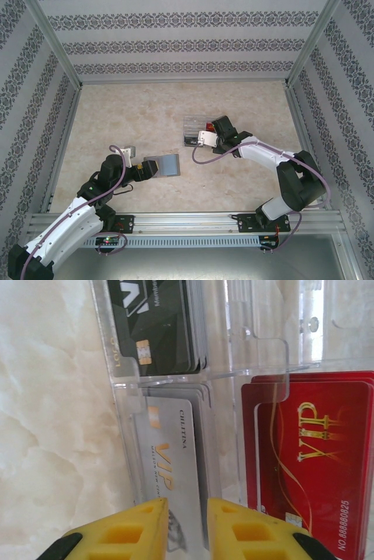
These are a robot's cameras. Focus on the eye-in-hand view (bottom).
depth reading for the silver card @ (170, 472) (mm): 120
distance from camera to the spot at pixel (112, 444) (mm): 136
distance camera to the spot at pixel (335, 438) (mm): 95
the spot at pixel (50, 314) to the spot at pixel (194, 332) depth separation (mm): 20
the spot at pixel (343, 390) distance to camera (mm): 89
